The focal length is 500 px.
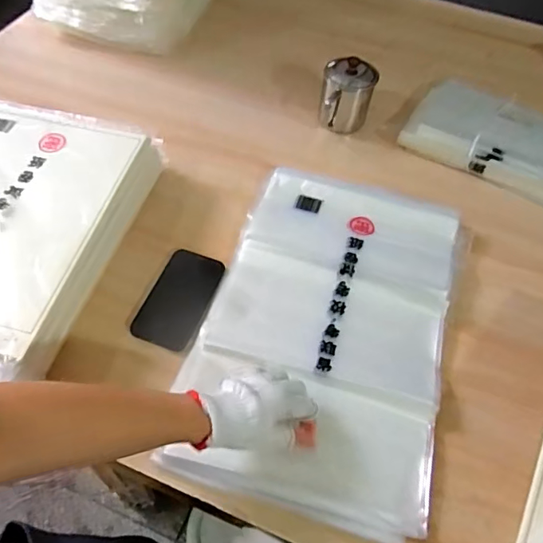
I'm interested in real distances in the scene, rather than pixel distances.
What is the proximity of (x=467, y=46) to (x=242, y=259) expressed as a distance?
71.4 centimetres

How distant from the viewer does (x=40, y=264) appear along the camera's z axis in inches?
23.35

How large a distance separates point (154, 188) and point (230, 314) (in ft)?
0.875

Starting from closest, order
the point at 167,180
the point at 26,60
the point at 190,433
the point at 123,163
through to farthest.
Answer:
the point at 190,433, the point at 123,163, the point at 167,180, the point at 26,60

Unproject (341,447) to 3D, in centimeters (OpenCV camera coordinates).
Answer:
(7.8, 19.8, 55.5)

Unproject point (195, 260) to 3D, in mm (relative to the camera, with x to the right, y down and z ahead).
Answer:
(-109, -15, 720)

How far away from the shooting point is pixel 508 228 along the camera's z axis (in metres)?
0.797

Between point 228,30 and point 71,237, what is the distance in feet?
2.219

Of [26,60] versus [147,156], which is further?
[26,60]

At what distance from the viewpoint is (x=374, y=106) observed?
979 millimetres

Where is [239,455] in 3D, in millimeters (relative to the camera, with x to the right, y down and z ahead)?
(-35, 202, 538)

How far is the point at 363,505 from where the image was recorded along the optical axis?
522 mm

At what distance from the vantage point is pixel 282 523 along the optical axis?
520mm

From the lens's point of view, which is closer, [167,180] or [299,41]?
[167,180]

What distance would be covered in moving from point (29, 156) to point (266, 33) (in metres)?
0.596

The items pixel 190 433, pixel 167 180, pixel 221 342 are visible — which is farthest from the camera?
pixel 167 180

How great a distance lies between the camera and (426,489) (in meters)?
0.545

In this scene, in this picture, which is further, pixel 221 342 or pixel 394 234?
pixel 394 234

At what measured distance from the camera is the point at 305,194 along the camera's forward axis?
79.9 cm

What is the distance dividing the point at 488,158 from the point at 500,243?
0.150 metres

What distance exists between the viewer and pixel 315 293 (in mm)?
688

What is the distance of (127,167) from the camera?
0.708 m

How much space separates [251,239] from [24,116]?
0.389 m
